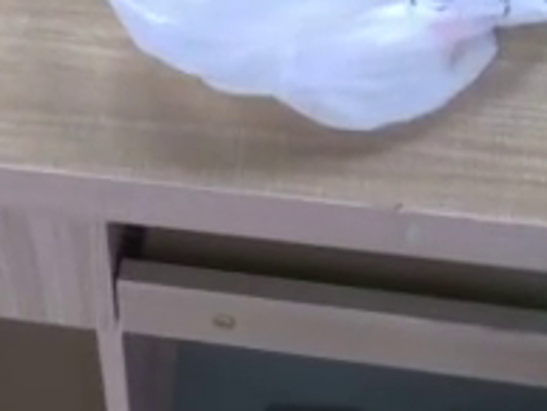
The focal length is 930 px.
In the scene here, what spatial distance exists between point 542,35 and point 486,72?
3.3 centimetres

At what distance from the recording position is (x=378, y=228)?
1.218 feet

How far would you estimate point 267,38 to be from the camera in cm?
32.6

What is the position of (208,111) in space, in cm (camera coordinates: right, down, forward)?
(-2.8, -3.7, 37.9)

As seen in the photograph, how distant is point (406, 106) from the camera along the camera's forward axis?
1.221 feet

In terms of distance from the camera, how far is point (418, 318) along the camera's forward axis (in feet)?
1.450

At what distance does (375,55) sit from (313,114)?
0.109 feet

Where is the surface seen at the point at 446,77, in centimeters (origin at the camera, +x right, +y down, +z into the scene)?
(6.2, -4.7, 37.4)

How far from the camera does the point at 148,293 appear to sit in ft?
1.443

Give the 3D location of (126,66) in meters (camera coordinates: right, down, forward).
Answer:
(-0.063, -0.058, 0.391)

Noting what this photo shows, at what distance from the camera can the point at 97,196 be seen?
36.6 cm

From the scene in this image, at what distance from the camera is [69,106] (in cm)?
37.5

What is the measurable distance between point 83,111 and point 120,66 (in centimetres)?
2.9

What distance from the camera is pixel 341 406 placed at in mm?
1047

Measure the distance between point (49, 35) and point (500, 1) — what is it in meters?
0.179

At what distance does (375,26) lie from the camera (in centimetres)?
33.5
